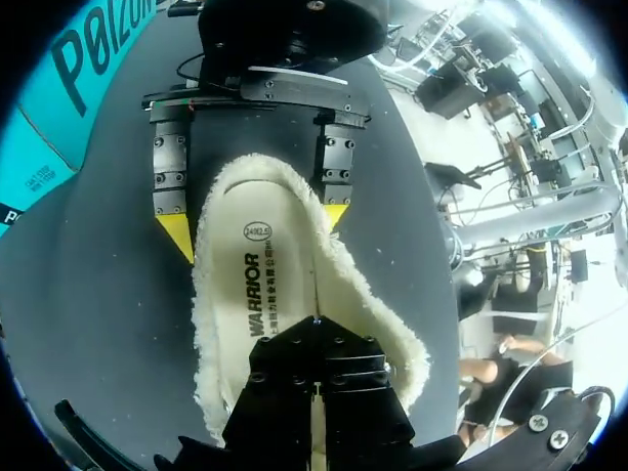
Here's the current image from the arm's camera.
Input: Which would the camera see as farther away: the spot at pixel [453, 93] or the insole at [253, 286]?
Output: The spot at pixel [453, 93]
Input: Compute the depth of the spot at pixel [248, 81] in camera coordinates.
Output: Roughly 8.4 cm
Input: Tell me which of the spot at pixel [160, 242] and the spot at pixel [356, 194] is more distant from the lens.
Output: The spot at pixel [356, 194]
